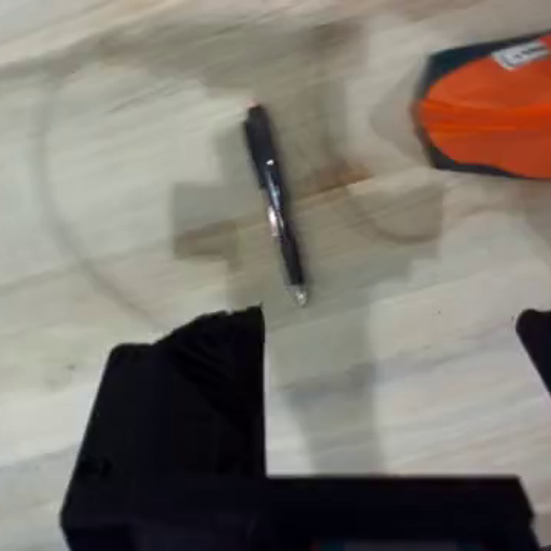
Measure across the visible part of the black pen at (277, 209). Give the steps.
Physical size ≈ 14.5 cm
Opposite edges: (252, 108), (302, 305)
Size in the image = √((302 − 252)² + (305 − 108)²) = 203 px
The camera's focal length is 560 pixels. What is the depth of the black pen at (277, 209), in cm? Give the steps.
Depth = focal length × physical size ÷ size in the image = 560 × 14.5 ÷ 203 = 40.0 cm
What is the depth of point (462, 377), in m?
0.444
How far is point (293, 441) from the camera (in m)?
0.450
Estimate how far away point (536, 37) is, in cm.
37.0
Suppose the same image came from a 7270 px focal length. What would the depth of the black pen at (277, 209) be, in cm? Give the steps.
Depth = focal length × physical size ÷ size in the image = 7270 × 14.5 ÷ 203 = 519.3 cm
